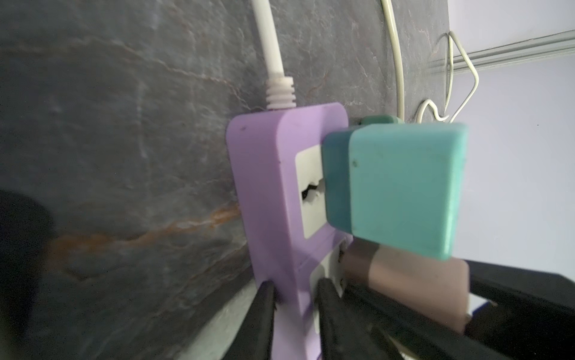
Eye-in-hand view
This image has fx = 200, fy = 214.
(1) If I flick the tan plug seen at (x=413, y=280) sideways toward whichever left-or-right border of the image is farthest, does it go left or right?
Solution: Left.
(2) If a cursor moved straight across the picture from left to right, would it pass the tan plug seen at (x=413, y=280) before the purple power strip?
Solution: No.
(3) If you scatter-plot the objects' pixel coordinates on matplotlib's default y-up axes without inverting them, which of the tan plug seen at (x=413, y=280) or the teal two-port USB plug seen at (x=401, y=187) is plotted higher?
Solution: The tan plug.
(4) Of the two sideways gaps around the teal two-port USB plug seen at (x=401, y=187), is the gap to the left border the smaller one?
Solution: No.
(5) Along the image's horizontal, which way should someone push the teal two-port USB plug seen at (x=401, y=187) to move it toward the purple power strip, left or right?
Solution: Left.
